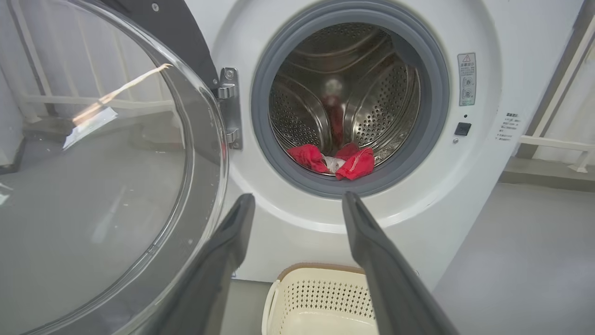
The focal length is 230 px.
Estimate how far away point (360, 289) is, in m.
0.52
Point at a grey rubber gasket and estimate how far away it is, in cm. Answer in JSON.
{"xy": [381, 13], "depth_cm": 31.2}
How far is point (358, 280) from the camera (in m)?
0.51
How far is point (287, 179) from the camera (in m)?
0.46
